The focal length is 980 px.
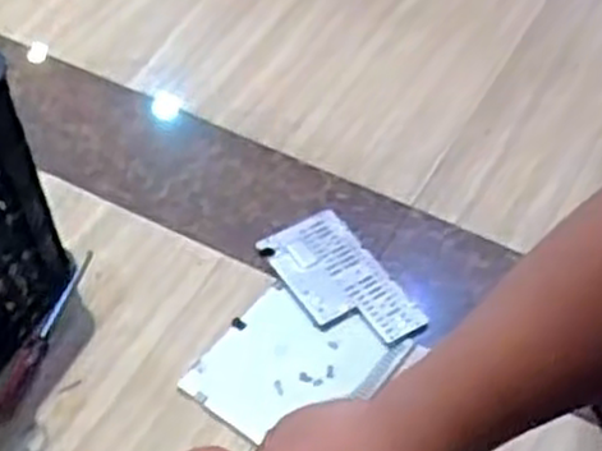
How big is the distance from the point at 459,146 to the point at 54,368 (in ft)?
1.748

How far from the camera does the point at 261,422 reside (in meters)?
0.912

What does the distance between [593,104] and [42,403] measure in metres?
0.739

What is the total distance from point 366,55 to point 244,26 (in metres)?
0.172

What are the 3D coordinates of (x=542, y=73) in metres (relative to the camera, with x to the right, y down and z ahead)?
(0.304, -0.191, 1.228)

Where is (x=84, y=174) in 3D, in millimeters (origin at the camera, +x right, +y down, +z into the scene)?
(-241, -56, 1107)

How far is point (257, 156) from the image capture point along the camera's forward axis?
45.55 inches

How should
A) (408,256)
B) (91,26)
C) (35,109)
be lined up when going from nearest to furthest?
(408,256)
(35,109)
(91,26)

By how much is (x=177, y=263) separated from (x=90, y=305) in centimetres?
10.0

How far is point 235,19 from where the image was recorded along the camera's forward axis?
4.109 ft

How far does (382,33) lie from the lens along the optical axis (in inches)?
51.84

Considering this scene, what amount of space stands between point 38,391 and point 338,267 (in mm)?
322

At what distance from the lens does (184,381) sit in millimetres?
937

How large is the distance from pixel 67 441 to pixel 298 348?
0.237 metres

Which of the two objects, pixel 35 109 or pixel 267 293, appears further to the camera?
pixel 35 109

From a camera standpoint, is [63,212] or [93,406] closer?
[93,406]

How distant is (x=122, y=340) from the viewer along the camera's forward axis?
3.257ft

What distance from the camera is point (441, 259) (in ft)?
3.426

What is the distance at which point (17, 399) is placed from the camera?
0.933 metres

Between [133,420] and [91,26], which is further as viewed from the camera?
[91,26]

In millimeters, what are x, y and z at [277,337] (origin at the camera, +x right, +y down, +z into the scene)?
(-23, 111, 962)

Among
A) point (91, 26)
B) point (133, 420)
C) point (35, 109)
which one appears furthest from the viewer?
point (91, 26)

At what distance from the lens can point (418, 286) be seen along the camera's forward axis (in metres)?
1.016
